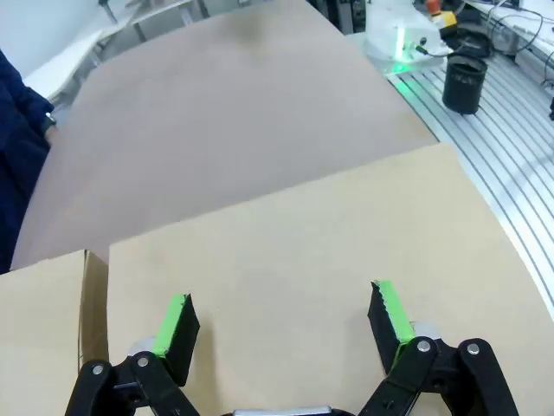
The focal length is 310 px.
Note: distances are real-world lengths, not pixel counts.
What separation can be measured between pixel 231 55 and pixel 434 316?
529 mm

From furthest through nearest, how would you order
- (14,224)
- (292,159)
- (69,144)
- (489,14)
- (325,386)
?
(489,14) → (69,144) → (14,224) → (292,159) → (325,386)

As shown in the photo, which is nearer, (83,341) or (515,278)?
(515,278)

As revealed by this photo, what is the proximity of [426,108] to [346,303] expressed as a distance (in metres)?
0.534

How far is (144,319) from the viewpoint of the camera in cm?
16.1

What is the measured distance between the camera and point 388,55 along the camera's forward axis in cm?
62.9

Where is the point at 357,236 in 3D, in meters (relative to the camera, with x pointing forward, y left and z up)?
(0.169, -0.044, -0.013)

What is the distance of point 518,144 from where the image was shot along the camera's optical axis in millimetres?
451

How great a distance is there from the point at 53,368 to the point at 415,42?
0.806 metres

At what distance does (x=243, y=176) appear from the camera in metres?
0.334

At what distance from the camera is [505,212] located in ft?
1.282

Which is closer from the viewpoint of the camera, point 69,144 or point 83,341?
point 83,341

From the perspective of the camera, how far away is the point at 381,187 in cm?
18.5

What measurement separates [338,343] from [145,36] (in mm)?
2701

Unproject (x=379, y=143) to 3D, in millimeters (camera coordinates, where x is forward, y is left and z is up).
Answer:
(326, -112, 75)

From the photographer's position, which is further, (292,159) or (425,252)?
(292,159)

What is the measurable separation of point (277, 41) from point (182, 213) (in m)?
0.380

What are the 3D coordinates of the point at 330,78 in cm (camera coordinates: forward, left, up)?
(41.2, -7.5, 18.9)

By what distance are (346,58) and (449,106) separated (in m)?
0.252

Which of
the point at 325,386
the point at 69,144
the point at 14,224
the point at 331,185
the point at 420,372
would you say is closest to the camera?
the point at 420,372

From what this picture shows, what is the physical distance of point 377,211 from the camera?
0.574 feet

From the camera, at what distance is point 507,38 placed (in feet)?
1.882

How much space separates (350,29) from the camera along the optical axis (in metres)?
1.682
